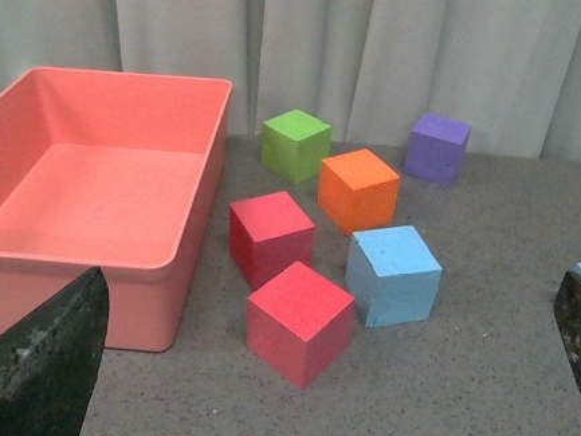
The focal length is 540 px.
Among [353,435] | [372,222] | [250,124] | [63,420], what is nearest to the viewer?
[63,420]

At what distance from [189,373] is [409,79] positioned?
44.6 cm

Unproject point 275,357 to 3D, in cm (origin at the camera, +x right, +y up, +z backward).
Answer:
(-1.1, -10.6, -41.5)

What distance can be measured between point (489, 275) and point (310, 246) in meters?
0.18

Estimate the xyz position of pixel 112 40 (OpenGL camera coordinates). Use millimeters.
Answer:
(-236, 235, -691)

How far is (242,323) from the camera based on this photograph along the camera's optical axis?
46.0 cm

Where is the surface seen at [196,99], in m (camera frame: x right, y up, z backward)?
(-0.113, 0.142, -0.635)

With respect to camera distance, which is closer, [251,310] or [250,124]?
[251,310]

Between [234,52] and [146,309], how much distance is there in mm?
393

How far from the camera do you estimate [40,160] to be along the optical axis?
25.15 inches

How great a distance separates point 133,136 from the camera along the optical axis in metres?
0.67

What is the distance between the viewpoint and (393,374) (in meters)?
0.43

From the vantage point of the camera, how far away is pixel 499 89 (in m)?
0.67

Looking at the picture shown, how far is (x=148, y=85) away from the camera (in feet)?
2.05

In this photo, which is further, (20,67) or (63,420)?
(20,67)

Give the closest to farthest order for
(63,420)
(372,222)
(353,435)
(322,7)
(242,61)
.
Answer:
(63,420), (353,435), (372,222), (322,7), (242,61)

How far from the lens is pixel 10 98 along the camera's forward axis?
566mm

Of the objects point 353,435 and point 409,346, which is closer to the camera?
point 353,435

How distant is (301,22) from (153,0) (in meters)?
0.18

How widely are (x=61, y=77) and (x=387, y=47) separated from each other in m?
0.39

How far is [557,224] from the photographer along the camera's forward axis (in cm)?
61.0

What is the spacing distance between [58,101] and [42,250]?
0.722 ft

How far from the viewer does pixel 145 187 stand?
0.61 meters
